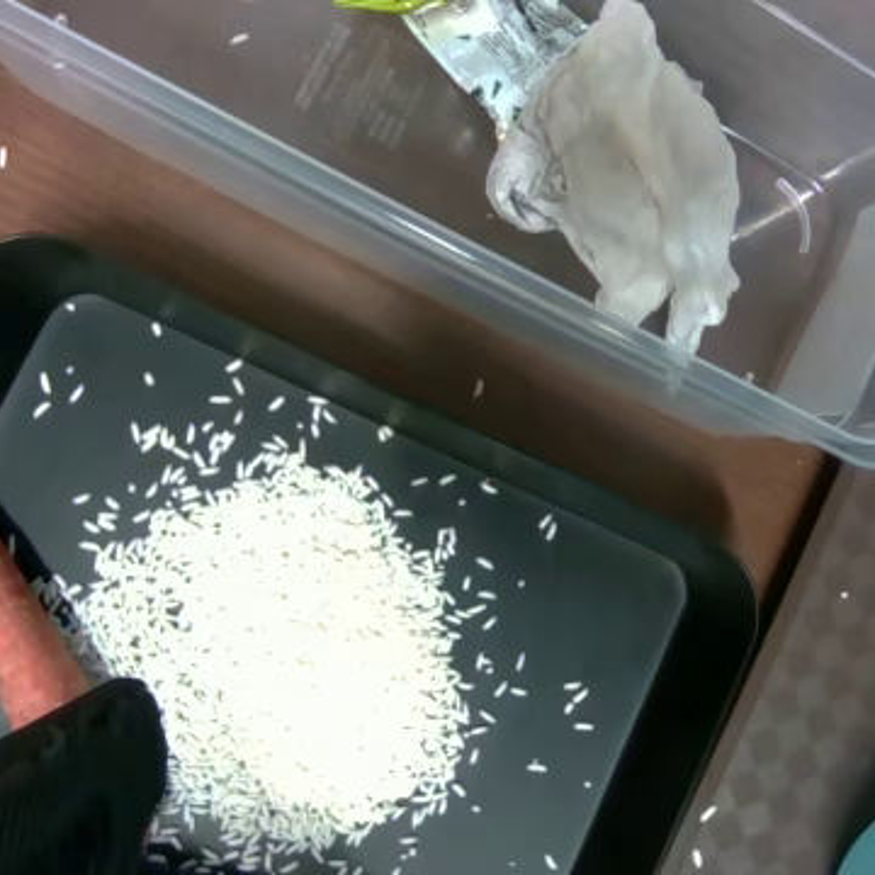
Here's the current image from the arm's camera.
The separation between the fingertips and the carrot measures 22 cm.
The black tray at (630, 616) is located 21 cm from the end effector's fingertips.
